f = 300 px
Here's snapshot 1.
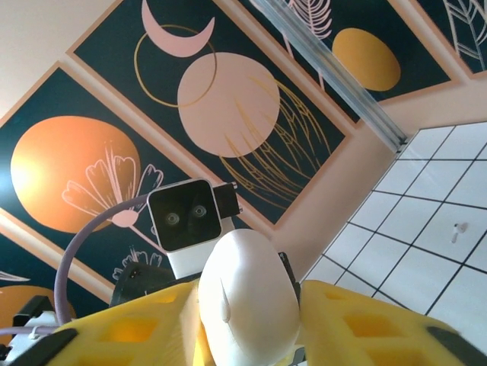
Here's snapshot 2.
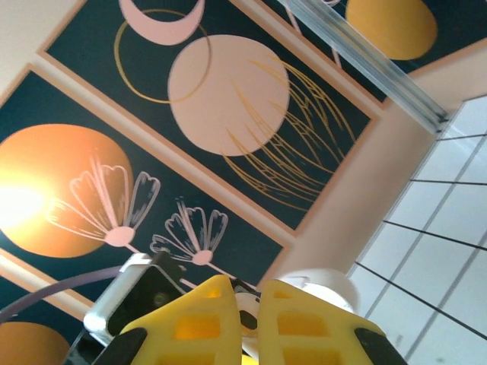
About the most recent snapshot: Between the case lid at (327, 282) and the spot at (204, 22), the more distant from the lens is the spot at (204, 22).
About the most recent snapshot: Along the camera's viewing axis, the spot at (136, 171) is 59.8 centimetres out.
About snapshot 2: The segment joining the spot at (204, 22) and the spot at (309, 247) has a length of 52.2 centimetres.
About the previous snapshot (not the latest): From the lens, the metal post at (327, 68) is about 76.2 centimetres away.
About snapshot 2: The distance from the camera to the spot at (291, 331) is 7.2 centimetres.
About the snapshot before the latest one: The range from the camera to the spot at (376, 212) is 67.0 centimetres.
